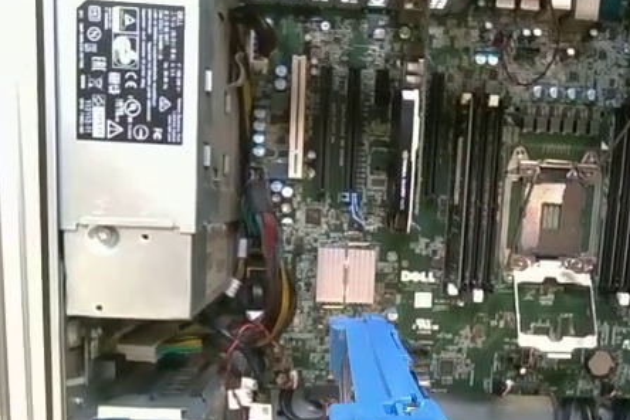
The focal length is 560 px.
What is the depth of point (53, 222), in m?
0.28
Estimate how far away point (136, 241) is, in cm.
28.2
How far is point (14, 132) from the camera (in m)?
0.27
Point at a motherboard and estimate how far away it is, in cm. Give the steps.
Pixel: (460, 166)
Edge pixels: (458, 391), (466, 10)
Apparent size = sqrt((466 - 458)^2 + (391 - 10)^2) = 381 px
Physical size: about 29.4 cm
Depth = focal length * physical size / apparent size = 560 * 29.4 / 381 = 43.2 cm
